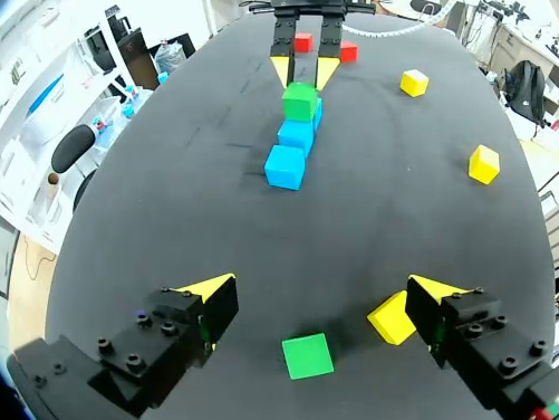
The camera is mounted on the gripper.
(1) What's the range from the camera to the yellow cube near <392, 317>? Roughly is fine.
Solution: I'd estimate 14 cm.
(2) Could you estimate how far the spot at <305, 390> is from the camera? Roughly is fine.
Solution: Approximately 15 cm.
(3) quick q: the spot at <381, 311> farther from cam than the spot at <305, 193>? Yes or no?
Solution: no
